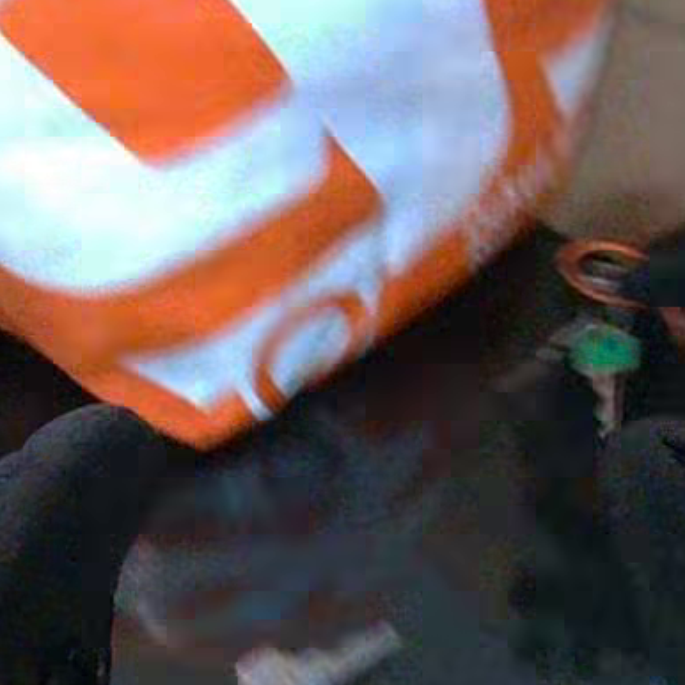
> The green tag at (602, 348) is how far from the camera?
32.3 centimetres
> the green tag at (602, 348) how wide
3.1 centimetres
